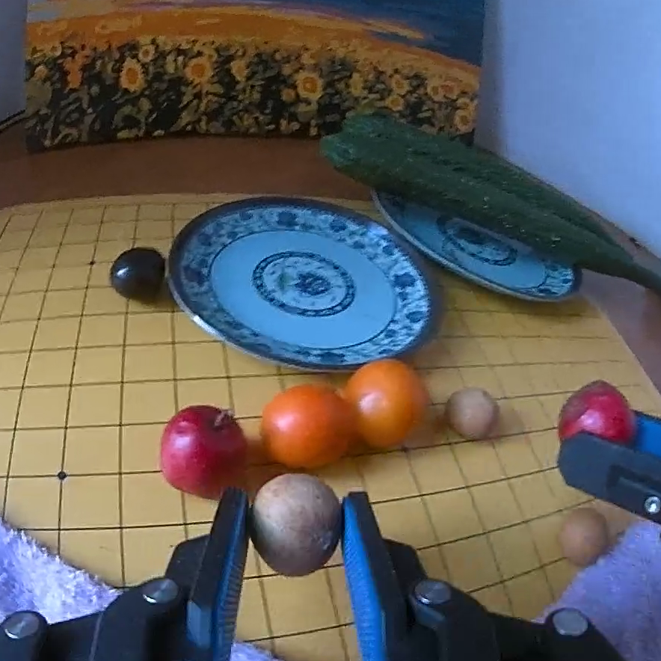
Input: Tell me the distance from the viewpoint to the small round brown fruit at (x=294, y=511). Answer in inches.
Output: Depth: 4.3 inches.
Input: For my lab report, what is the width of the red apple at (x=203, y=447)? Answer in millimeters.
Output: My estimate is 29 millimeters.
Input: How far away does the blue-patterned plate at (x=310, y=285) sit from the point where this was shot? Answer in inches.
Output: Close to 9.7 inches.
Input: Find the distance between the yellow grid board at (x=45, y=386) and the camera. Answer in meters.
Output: Depth: 0.182 meters.
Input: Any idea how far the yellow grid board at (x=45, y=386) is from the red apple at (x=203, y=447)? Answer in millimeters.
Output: 89 millimeters or so.
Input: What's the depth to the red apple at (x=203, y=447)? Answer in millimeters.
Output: The depth is 147 millimeters.
